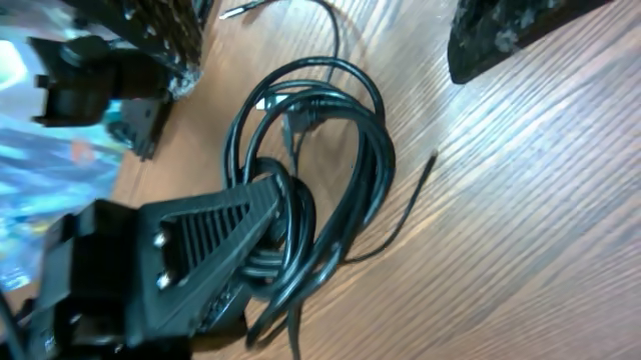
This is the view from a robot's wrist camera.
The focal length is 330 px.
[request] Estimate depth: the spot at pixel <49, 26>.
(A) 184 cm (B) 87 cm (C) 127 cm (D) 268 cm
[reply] C
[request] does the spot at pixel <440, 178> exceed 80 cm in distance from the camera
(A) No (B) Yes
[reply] A
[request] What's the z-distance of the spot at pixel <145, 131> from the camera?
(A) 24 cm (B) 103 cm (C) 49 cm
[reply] C
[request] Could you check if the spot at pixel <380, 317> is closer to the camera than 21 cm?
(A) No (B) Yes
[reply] A
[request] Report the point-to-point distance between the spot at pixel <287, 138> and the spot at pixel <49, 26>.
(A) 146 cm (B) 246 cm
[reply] A
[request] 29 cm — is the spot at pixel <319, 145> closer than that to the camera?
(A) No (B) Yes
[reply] A
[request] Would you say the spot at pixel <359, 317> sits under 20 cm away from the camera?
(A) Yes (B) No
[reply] B
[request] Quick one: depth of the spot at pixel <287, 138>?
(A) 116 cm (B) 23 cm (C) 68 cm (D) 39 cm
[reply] D
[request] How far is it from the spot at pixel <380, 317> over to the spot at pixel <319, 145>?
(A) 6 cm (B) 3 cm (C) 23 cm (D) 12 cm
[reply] C
